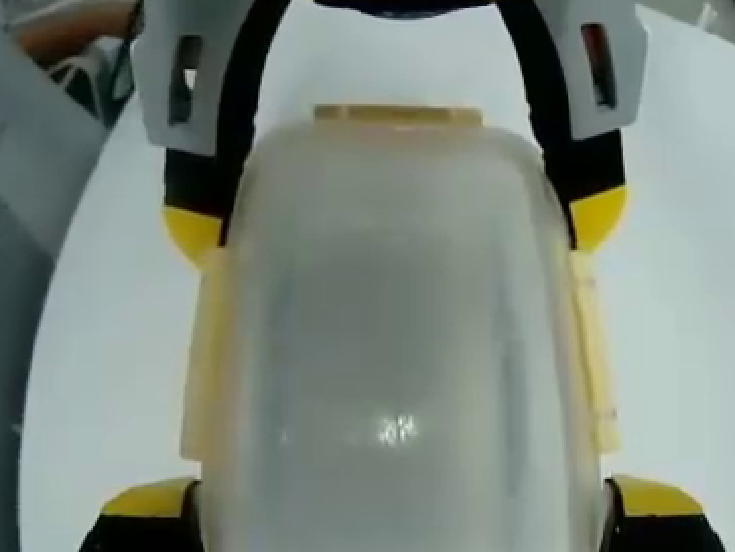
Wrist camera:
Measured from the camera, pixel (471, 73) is 26.8 centimetres away.
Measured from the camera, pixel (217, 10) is 8.1 centimetres away.
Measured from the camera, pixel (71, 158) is 23.2 centimetres away.
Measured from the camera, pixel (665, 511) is 6.6 centimetres away.
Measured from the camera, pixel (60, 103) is 21.8 centimetres away.
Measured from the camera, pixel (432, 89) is 25.9 centimetres away.
